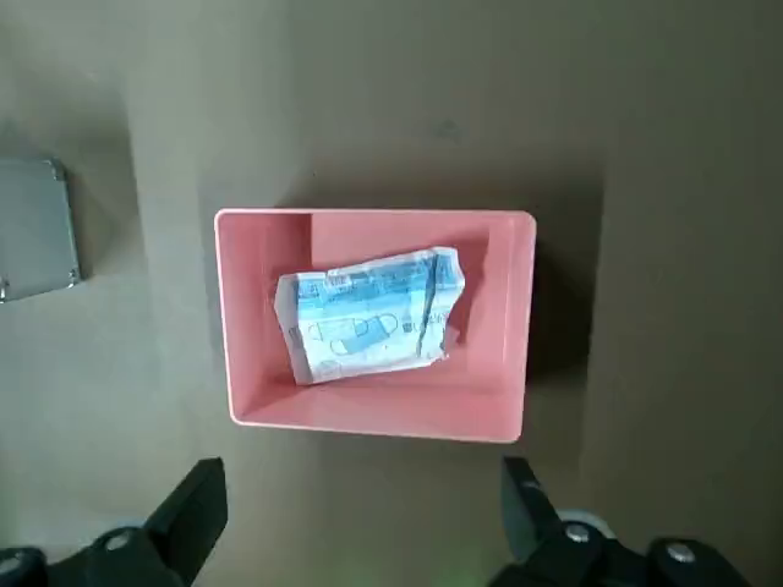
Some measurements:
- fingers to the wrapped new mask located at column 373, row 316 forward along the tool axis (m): 0.415
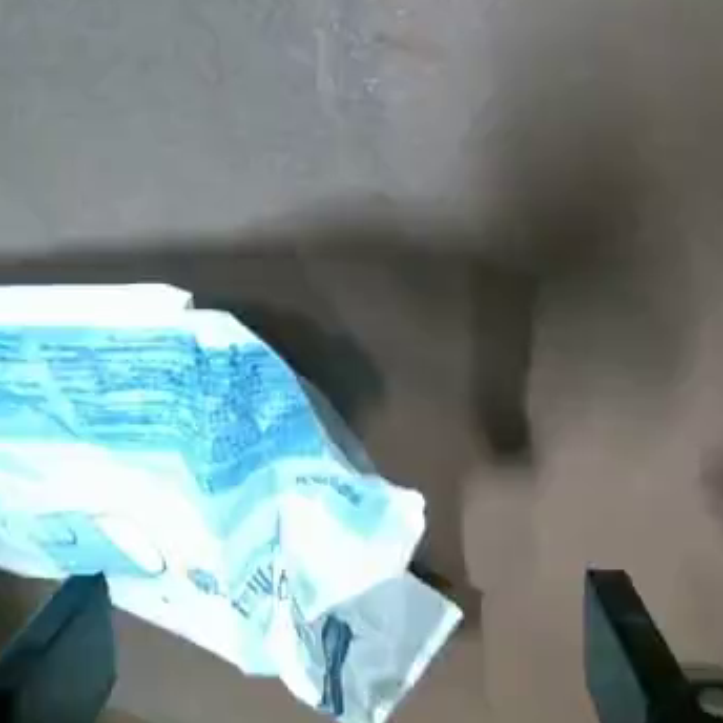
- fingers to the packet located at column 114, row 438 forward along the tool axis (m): 0.038
